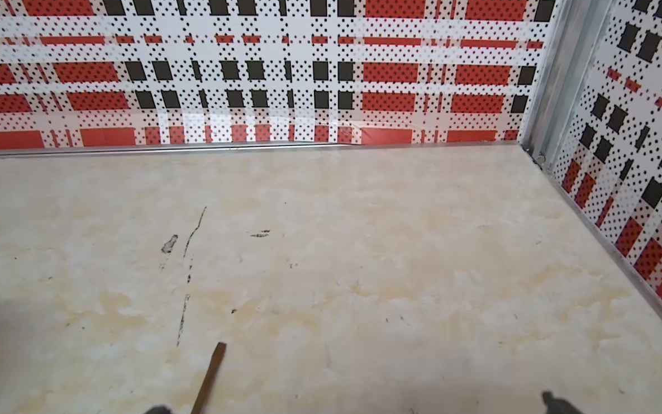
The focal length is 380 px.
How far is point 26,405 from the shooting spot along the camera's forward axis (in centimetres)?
23.2

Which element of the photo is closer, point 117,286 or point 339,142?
point 117,286

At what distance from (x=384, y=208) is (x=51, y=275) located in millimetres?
287

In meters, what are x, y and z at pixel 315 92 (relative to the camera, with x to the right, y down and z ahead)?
(-0.017, -0.131, 0.471)

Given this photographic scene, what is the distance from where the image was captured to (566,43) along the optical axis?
40.5 cm

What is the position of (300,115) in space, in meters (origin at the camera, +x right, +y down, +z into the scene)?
(-0.037, -0.108, 0.487)

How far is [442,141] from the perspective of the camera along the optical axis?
0.492 meters

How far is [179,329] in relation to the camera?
26.8cm

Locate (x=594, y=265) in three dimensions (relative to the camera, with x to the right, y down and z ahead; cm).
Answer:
(21.2, 4.4, 28.7)

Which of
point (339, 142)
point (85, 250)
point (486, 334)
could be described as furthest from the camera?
point (339, 142)

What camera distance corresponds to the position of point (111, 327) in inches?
10.77

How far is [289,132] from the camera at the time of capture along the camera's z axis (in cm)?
49.5

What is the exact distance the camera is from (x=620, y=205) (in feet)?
1.148

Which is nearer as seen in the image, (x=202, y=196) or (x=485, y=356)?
(x=485, y=356)

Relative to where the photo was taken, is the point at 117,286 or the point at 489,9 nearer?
the point at 117,286

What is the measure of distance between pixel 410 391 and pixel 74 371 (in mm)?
214

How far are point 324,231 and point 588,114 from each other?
1.005ft

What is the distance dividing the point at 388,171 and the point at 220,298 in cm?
21.8

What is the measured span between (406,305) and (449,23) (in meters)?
0.315

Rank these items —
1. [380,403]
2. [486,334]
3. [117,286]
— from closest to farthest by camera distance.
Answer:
[380,403]
[486,334]
[117,286]

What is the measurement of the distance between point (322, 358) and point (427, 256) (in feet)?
0.394

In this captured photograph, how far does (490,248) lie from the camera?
0.308 meters

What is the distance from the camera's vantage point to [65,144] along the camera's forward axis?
497 mm
